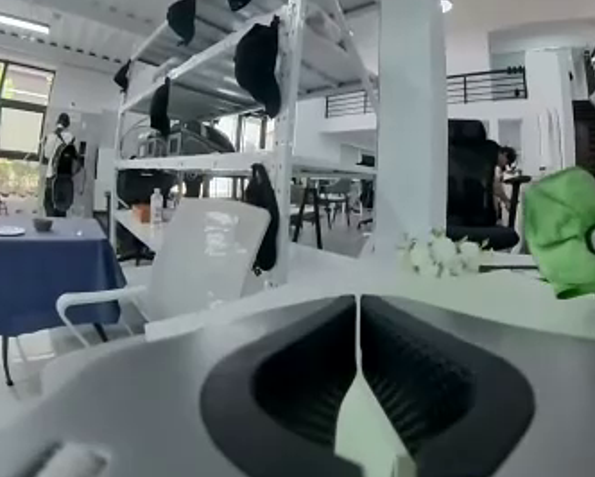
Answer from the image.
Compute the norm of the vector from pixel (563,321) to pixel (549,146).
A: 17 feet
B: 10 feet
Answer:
B
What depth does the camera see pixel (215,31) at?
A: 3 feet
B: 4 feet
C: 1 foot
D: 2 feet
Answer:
B
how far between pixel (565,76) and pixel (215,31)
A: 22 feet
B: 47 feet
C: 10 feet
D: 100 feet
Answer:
C
